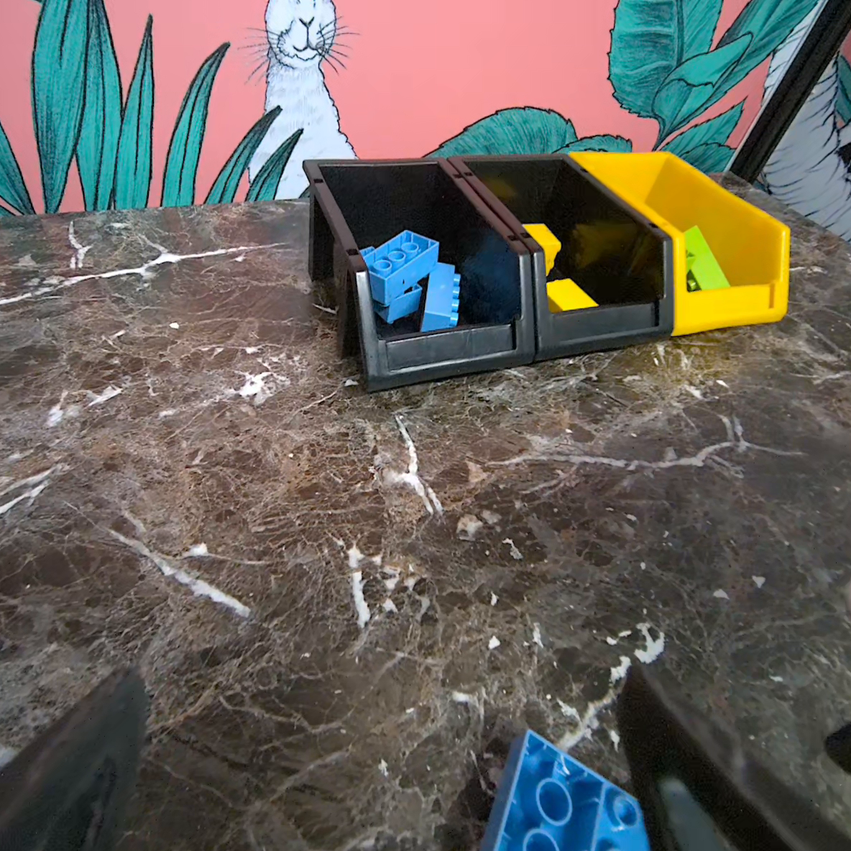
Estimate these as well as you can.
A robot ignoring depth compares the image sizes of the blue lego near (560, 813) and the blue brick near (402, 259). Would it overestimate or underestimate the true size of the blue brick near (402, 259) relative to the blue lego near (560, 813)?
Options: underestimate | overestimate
underestimate
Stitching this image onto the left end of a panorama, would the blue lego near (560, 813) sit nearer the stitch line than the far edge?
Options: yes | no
yes
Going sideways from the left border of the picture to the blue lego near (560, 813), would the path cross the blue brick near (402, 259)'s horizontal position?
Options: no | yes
yes
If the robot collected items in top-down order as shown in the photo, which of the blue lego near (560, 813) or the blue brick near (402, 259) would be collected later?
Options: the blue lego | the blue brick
the blue lego
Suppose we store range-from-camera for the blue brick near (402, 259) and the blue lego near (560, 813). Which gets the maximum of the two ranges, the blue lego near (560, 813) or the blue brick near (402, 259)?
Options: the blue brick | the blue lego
the blue brick
